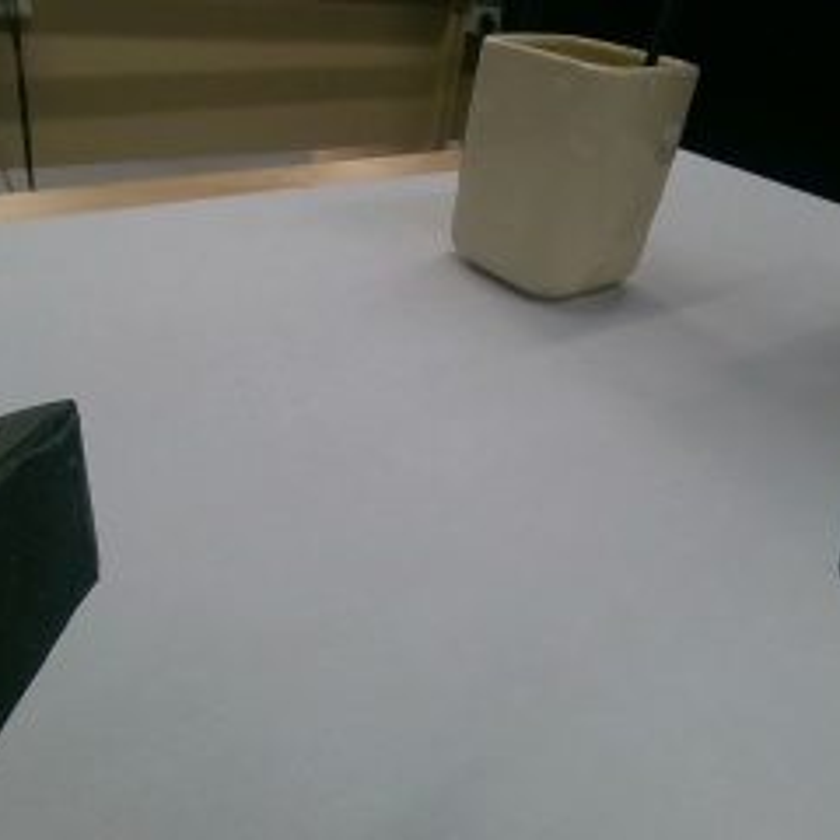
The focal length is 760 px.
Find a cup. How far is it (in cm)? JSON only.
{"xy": [565, 166], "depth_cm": 33.4}
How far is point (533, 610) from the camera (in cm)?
21.0
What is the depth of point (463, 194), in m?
0.38
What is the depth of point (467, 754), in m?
0.17
